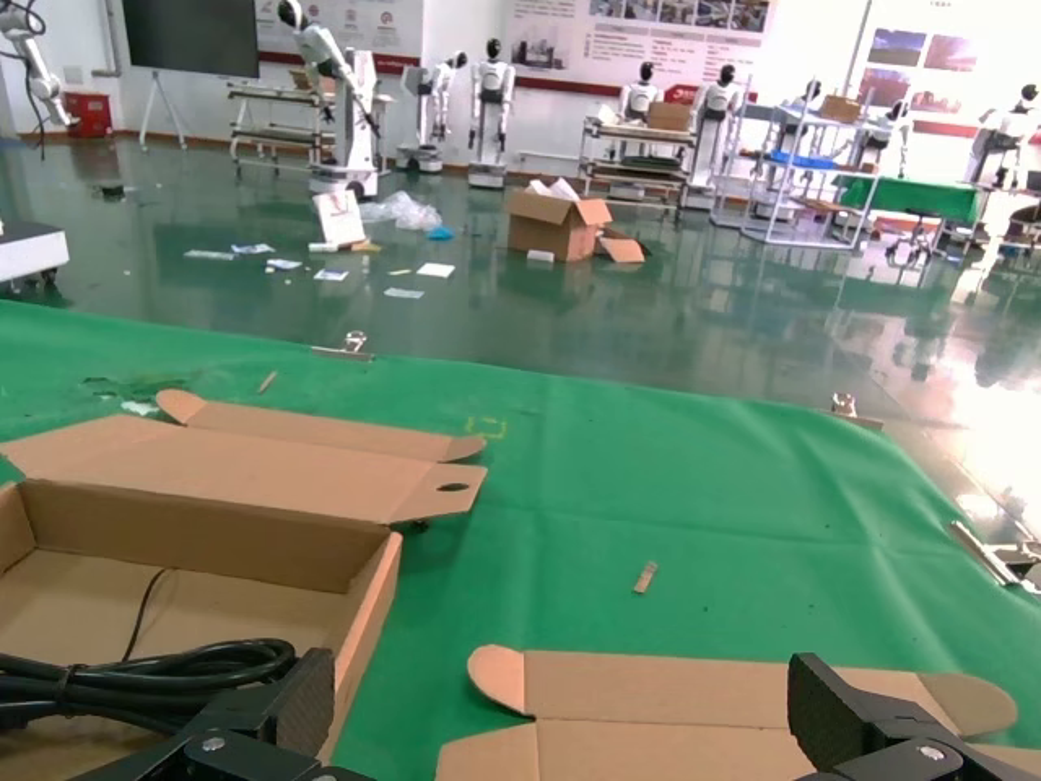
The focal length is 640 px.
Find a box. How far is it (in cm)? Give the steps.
Location: (547, 223)
Endpoints: (509, 222), (596, 232)
Size in the image = √((596 - 509)² + (232 - 222)²) = 88 px
Actual size ≈ 58.2 cm
Depth = focal length · actual size / size in the image = 640 · 58.2 / 88 = 423.3 cm
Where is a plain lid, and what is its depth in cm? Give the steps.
Location: (197, 414)
Endpoints: (159, 404), (474, 453)
Size in the image = √((474 - 159)² + (453 - 404)²) = 319 px
Actual size ≈ 28.7 cm
Depth = focal length · actual size / size in the image = 640 · 28.7 / 319 = 57.6 cm
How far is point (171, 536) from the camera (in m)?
0.399
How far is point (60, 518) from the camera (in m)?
0.398
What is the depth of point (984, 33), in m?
4.669
